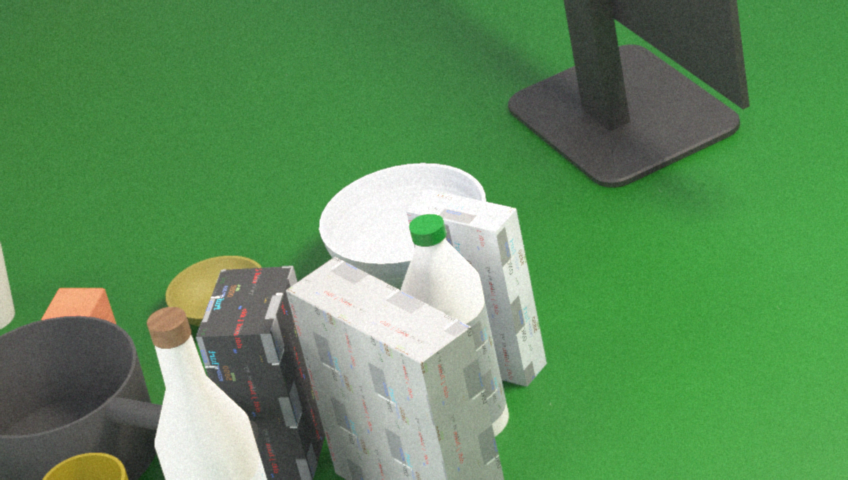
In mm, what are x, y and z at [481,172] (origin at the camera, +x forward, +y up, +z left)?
(2406, 69, -59)

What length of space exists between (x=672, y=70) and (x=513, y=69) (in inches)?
7.19

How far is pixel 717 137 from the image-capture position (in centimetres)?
236.6

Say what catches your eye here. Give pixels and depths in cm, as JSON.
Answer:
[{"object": "monitor", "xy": [648, 92], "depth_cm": 245.2}, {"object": "bottle", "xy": [197, 412], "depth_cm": 180.6}]

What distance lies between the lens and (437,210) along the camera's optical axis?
2.054m

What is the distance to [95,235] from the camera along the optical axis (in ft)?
8.016

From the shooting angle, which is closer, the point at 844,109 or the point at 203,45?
the point at 844,109

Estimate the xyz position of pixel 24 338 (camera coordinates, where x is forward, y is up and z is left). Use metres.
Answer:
(2.172, -0.091, 0.369)

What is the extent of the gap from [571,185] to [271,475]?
0.483m

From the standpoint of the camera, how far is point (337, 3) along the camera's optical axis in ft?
9.014

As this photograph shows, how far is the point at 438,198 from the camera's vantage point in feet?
6.788

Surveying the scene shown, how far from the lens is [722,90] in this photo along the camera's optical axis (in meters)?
2.194

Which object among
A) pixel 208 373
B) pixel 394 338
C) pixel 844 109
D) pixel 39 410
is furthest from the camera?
pixel 844 109

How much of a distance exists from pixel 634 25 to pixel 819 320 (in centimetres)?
37.5

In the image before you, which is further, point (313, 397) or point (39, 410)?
point (39, 410)

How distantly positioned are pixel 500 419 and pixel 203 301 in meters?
0.384

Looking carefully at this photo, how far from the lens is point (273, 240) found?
2376mm

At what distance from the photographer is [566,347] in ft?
7.051
